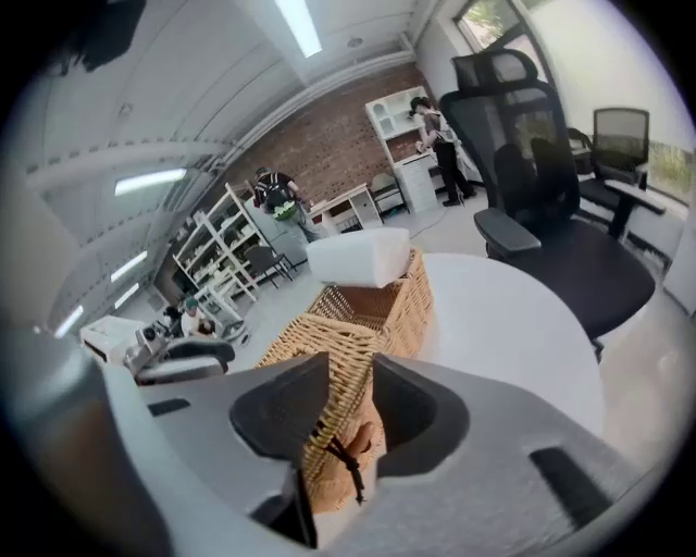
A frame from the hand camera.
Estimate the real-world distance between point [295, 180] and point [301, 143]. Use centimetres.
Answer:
73 centimeters
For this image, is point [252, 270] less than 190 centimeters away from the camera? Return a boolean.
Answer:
false
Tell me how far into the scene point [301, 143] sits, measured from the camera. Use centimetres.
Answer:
256 centimeters
